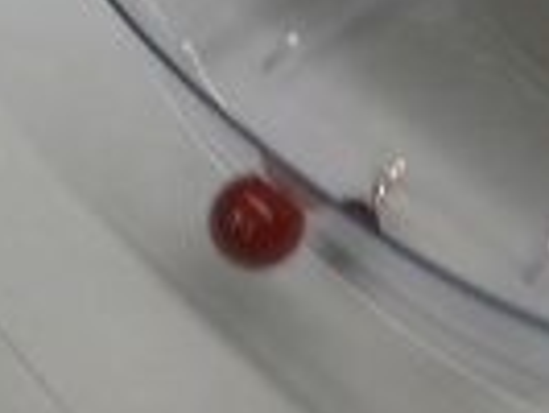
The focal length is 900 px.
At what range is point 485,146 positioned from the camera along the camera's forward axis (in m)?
0.198

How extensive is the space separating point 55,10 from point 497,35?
10.8 cm

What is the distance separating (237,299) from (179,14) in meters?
0.077

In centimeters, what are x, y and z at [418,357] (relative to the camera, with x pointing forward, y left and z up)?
(17.7, -2.9, -3.0)

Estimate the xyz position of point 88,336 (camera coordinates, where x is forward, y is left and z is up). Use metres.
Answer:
(0.185, 0.038, -0.027)

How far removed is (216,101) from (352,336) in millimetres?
65

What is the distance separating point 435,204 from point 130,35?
3.38 inches

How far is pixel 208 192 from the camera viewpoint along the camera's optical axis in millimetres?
199

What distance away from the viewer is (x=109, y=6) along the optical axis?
0.226 m

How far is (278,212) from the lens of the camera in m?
0.155

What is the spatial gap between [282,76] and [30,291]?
0.075 m

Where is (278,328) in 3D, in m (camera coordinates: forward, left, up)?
(0.182, -0.001, -0.025)

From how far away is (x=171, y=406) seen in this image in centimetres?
17.6

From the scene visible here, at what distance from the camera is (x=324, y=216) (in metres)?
0.193

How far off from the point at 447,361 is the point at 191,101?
8.4 centimetres

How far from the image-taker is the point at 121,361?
18.1 centimetres

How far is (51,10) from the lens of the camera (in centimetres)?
22.7

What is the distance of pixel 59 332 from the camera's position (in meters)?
0.185
